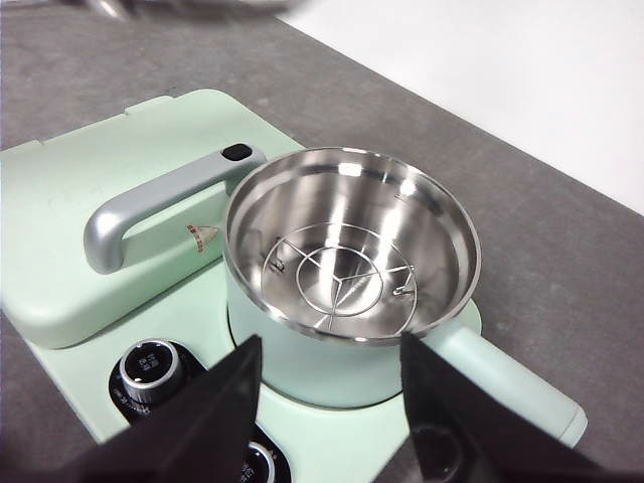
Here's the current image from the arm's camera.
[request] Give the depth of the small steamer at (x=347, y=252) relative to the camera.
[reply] The small steamer at (x=347, y=252) sits about 13.2 in away.
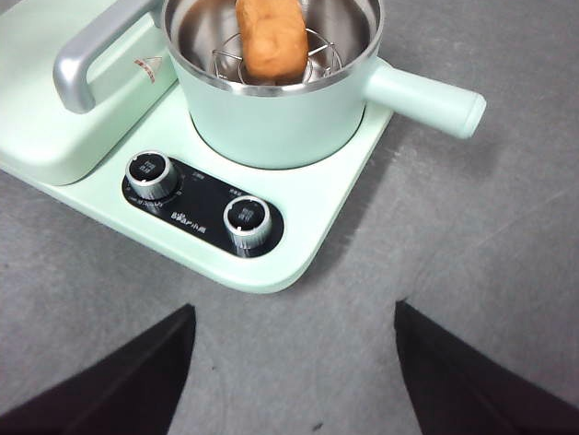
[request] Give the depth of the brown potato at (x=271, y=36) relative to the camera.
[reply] The brown potato at (x=271, y=36) sits about 11.7 in away.
